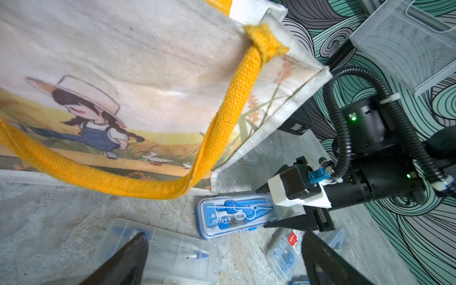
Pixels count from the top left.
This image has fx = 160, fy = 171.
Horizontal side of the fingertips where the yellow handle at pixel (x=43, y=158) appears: left
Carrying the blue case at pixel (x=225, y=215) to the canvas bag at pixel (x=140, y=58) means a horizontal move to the left in the frame.
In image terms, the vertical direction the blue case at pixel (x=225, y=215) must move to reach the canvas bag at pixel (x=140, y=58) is up.
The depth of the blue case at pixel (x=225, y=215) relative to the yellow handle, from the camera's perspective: farther.
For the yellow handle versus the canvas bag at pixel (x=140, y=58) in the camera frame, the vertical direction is down.
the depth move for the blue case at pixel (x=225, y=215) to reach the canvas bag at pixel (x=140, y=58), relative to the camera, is closer
